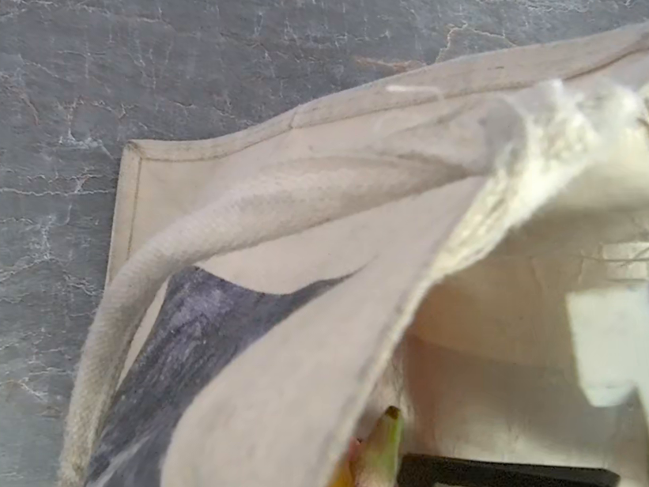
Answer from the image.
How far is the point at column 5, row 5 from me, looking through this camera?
31.5 cm
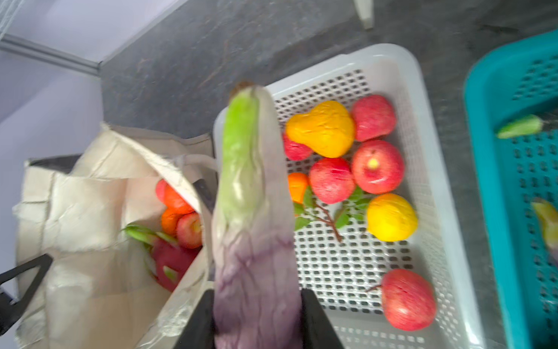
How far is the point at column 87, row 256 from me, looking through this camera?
41.4 cm
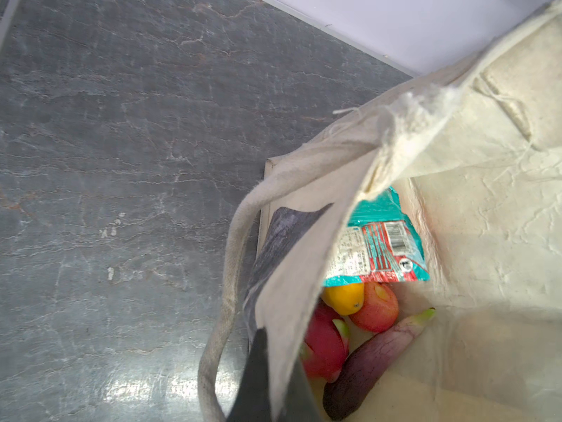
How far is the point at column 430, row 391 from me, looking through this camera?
26.1 cm
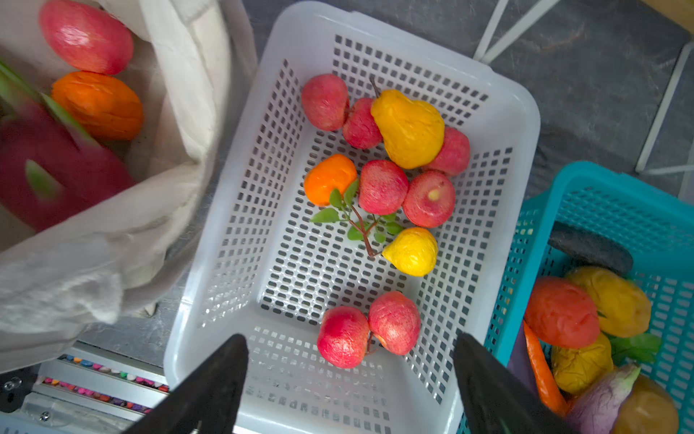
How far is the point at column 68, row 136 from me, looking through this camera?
22.4 cm
